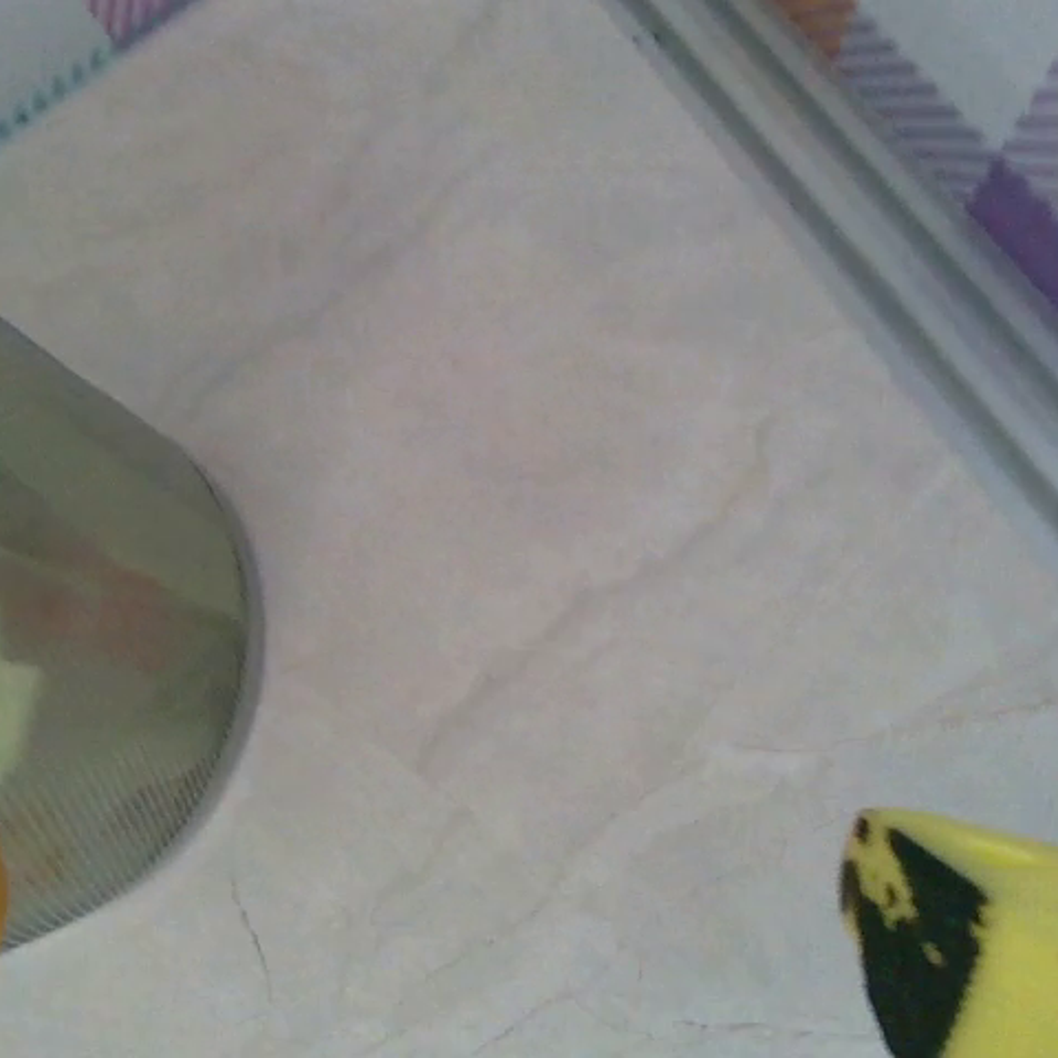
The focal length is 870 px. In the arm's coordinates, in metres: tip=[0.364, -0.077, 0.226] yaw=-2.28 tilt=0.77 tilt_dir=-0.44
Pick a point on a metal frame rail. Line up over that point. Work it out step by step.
Metal frame rail: pixel (878, 265)
Going straight down, the gripper lands at: (581, 800)
Error right in the picture ≈ 0.116 m
Error up in the picture ≈ 0.180 m
Picture right, in the arm's axes = (cos(yaw), sin(yaw)) = (cos(-2.28), sin(-2.28)) = (-0.651, -0.759)
Picture up, in the arm's axes = (-sin(yaw), cos(yaw)) = (0.759, -0.651)
Move = error right × picture right + error up × picture up = 0.116 × (-0.651, -0.759) + 0.180 × (0.759, -0.651) = (0.061, -0.205) m
New position = tip + move = (0.364, -0.077) + (0.061, -0.205) = (0.425, -0.282) m
Distance to move = √(0.061² + (-0.205)²) = 0.214 m
Lined up already (within 0.02 m)? 0.214 ≥ 0.02, so no
